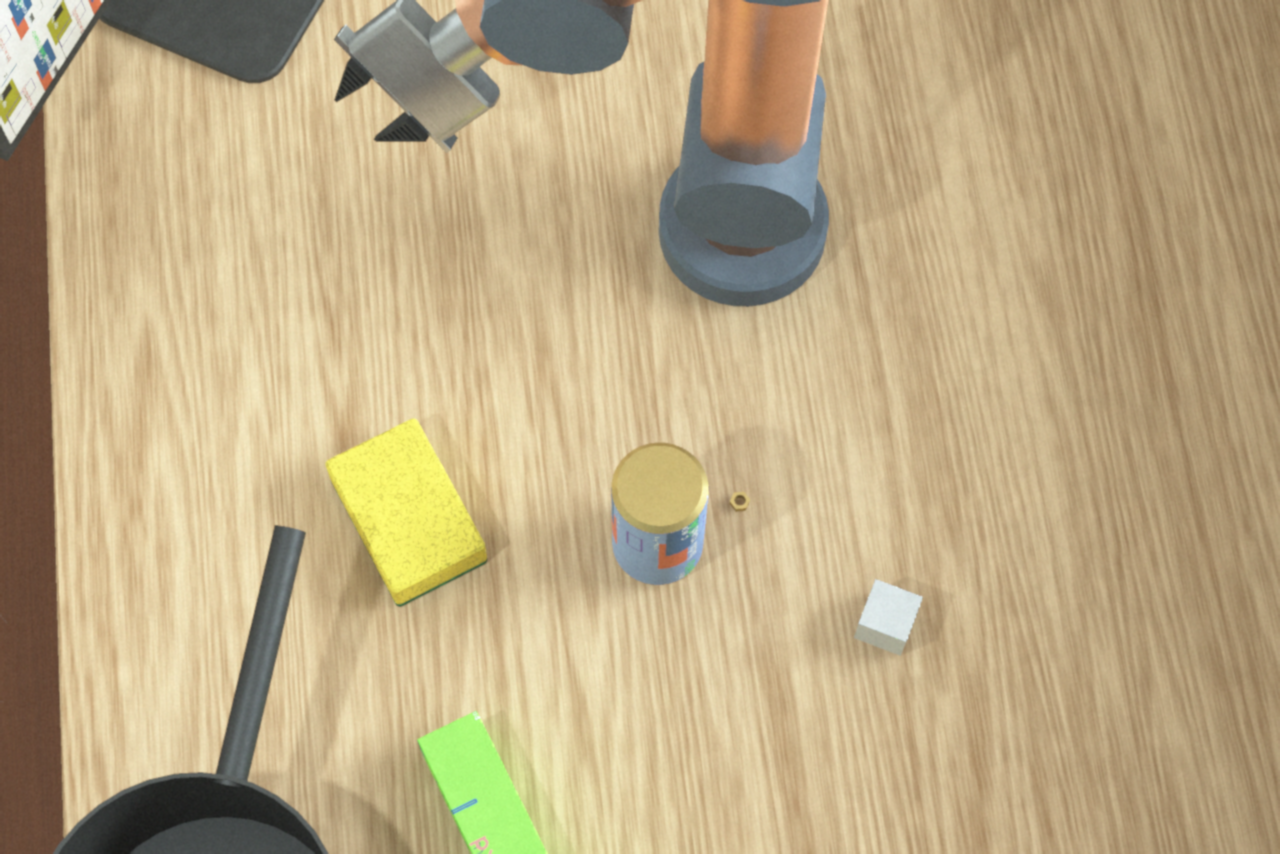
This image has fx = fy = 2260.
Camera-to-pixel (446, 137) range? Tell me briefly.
It's about 1.62 meters away.
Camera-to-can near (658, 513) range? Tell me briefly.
It's about 1.53 meters away.
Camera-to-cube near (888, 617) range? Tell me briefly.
It's about 1.59 meters away.
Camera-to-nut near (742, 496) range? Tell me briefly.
It's about 1.66 meters away.
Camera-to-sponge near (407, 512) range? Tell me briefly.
It's about 1.62 meters away.
